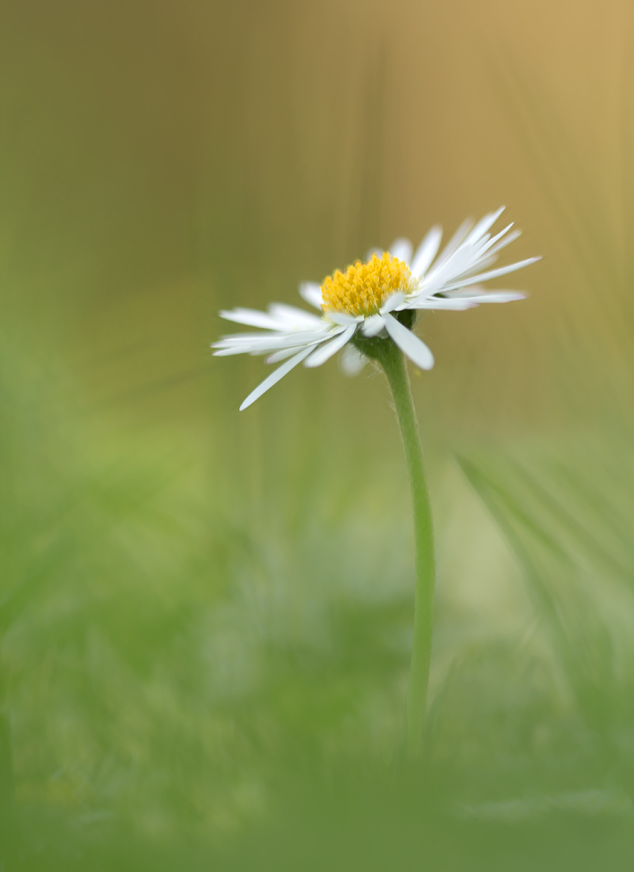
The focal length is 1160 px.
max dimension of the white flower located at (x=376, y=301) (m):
0.025
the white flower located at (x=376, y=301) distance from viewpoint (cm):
9.2
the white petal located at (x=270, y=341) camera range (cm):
8.6
